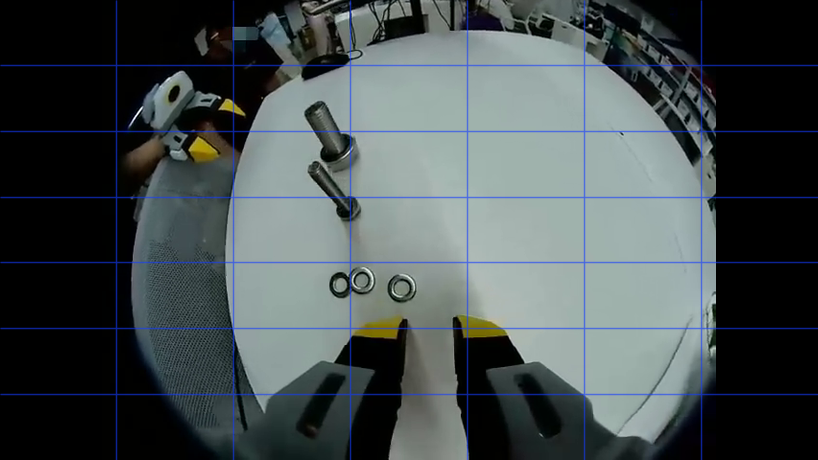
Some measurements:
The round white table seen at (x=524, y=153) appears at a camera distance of 168 mm.
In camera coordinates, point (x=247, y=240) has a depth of 162 mm.
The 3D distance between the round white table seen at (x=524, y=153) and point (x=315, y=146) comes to 225 mm.
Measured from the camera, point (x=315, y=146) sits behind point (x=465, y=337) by 112 mm.
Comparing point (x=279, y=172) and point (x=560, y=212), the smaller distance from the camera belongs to point (x=560, y=212).
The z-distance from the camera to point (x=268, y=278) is 145 mm.
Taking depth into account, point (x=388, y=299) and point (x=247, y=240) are 176 mm apart.
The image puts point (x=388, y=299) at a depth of 133 mm.
